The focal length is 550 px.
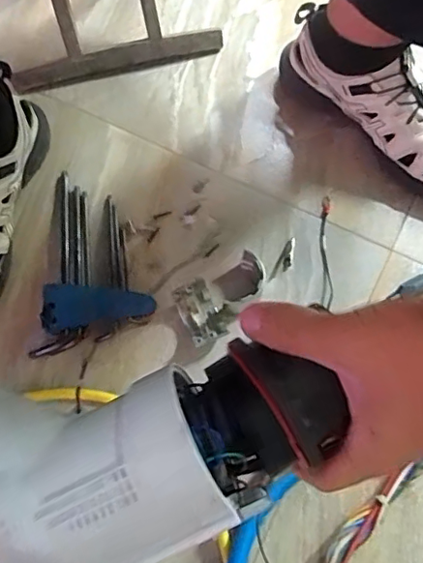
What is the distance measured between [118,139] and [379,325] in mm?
478

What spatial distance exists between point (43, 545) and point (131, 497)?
0.047 m

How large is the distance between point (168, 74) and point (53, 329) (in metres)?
0.358

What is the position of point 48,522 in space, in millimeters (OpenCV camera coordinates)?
(-71, 104, 248)

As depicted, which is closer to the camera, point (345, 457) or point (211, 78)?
point (345, 457)

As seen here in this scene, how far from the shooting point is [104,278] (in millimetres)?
561

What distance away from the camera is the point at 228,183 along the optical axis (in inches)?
24.35

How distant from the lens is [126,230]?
0.595 meters

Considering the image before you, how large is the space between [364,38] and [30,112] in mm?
359

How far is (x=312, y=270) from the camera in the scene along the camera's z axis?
0.579 meters

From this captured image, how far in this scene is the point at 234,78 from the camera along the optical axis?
26.70 inches

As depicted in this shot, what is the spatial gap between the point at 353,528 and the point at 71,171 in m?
0.455

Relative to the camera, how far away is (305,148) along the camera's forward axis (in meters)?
0.640

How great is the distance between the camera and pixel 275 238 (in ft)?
1.955

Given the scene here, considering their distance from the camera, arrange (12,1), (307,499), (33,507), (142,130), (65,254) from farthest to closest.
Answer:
1. (12,1)
2. (142,130)
3. (65,254)
4. (307,499)
5. (33,507)

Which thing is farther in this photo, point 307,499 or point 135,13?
point 135,13

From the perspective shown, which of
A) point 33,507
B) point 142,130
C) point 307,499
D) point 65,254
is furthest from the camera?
point 142,130

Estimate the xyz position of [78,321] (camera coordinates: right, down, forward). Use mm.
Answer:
(-130, 38, 538)

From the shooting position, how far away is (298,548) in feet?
1.612

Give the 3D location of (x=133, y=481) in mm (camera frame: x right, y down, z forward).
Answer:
(-35, 86, 248)

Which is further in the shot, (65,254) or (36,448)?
(65,254)

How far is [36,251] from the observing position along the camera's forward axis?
0.595 m

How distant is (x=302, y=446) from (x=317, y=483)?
1.94 inches
